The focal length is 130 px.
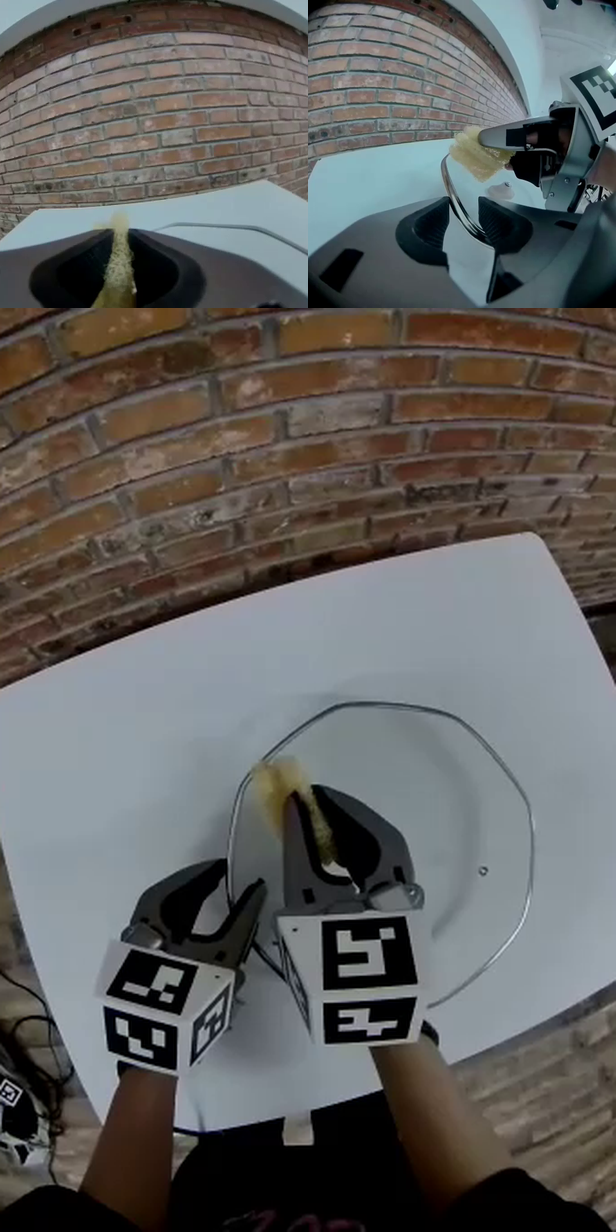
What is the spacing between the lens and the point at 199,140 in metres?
0.473

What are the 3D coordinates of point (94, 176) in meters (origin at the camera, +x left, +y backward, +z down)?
(0.215, -0.452, 0.081)

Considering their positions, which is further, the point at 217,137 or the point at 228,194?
the point at 217,137

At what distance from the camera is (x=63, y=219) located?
0.286 m

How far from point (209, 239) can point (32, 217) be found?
48.2 cm

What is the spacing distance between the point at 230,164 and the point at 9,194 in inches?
40.45

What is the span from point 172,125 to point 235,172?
315 millimetres

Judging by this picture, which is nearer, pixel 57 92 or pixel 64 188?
pixel 57 92

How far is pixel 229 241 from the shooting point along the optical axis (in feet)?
0.680

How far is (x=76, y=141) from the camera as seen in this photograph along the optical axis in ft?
1.389

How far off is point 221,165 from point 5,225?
120.6cm

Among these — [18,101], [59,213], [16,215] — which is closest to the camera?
[59,213]

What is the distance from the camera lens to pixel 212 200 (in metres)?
0.345

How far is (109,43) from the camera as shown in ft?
1.245

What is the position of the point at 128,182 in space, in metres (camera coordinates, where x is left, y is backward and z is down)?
(0.091, -0.470, 0.103)

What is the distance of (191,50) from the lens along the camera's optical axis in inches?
16.43

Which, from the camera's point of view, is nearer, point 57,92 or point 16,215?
point 57,92

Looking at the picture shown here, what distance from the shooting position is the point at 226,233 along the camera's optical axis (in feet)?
0.740

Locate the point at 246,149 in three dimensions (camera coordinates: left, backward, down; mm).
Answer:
(-364, -501, -21)

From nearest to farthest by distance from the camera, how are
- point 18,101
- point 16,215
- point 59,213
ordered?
point 59,213 < point 18,101 < point 16,215

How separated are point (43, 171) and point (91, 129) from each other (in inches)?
11.03

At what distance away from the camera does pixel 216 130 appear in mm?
474

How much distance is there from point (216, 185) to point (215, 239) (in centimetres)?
32.3
